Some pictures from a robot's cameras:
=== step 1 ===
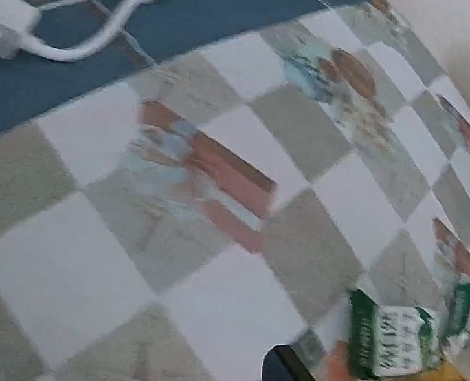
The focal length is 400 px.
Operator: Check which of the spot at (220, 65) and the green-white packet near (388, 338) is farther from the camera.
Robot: The spot at (220, 65).
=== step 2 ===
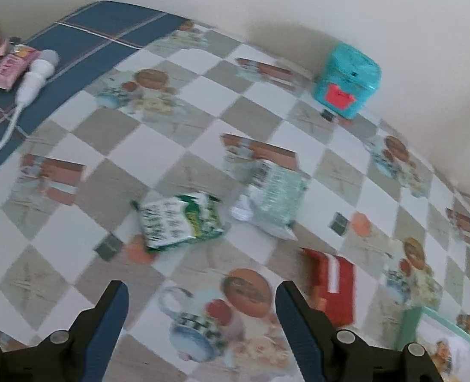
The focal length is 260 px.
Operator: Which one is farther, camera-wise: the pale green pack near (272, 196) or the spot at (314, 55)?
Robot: The spot at (314, 55).
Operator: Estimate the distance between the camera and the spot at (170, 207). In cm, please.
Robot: 22.5cm.
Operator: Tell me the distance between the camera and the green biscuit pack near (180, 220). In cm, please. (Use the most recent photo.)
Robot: 22.1cm.
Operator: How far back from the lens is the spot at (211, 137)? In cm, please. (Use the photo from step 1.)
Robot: 23.7cm.
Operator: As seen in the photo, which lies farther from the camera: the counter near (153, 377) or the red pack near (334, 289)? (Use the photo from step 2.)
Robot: The red pack.
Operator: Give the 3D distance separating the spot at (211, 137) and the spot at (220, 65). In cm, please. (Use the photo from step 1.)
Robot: 6.3cm.
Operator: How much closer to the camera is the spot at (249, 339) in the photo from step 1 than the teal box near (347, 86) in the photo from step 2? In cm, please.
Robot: 12.9cm.
